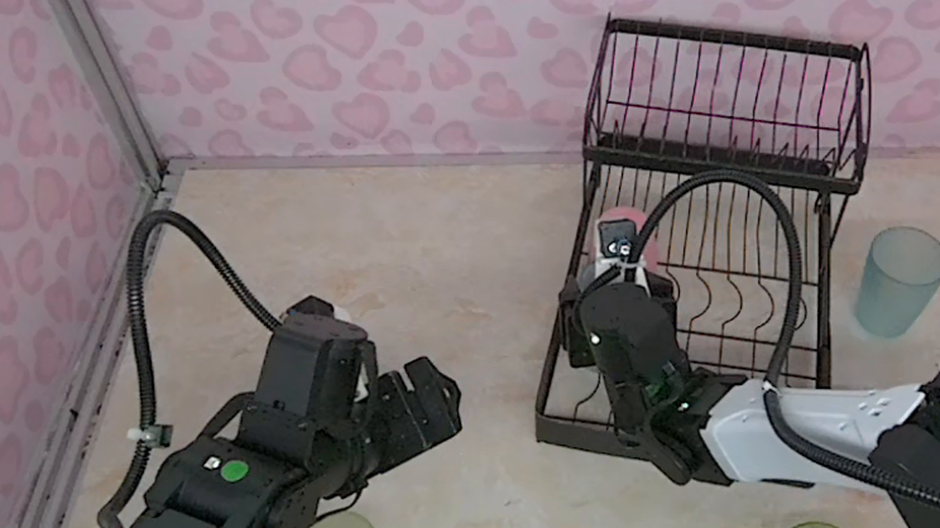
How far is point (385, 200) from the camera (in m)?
1.199
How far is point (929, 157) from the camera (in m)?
1.238
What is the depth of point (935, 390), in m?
0.564
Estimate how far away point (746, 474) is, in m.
0.692
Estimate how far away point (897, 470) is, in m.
0.525
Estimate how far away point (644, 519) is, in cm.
92.4
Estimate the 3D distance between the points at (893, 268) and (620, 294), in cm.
37.6
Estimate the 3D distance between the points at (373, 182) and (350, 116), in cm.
8.9
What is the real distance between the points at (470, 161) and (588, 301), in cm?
52.2
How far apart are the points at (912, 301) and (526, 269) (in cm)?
43.0
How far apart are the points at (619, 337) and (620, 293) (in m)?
0.045
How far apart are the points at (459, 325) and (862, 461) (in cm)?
57.6
